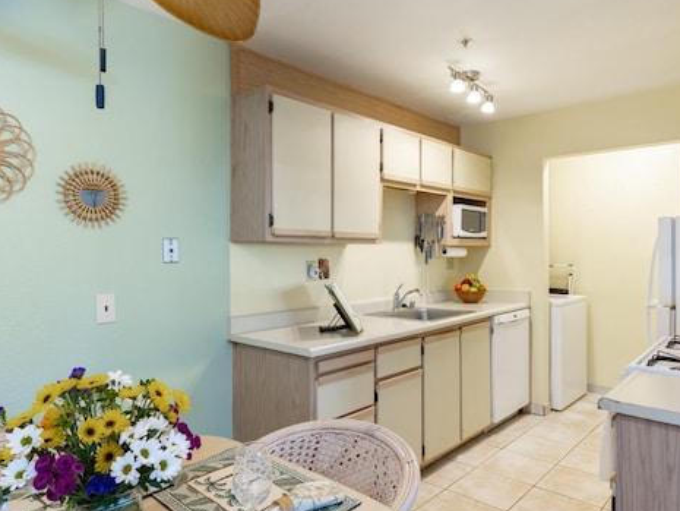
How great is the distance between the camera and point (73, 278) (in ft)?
6.57

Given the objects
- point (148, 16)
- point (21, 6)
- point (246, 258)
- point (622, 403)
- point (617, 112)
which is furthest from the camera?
point (617, 112)

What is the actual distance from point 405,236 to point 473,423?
1.39m

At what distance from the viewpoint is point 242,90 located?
2.57 m

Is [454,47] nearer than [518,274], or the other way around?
[454,47]

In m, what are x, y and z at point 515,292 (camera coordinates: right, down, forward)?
(1.41, 0.29, 3.94)

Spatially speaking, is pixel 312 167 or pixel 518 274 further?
pixel 518 274

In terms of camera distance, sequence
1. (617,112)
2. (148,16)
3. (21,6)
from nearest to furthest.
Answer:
(21,6), (148,16), (617,112)

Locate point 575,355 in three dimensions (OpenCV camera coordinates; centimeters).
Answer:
(195, 82, 406)

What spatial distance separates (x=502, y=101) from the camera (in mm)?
3509

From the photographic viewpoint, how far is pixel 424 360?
281 cm

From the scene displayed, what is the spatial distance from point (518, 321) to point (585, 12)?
7.27 ft

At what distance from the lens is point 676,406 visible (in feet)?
4.46

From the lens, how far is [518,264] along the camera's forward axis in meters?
3.93

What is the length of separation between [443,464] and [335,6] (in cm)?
262

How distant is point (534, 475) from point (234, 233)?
2.19 m

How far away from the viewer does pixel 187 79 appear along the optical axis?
238 cm

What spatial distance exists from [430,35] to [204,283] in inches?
66.1

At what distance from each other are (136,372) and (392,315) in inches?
67.8

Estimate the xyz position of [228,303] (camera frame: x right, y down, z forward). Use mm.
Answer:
(-574, 248, 2555)

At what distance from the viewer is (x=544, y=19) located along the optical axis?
2.26 m

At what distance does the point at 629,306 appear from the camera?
13.6ft

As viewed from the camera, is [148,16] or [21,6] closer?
[21,6]
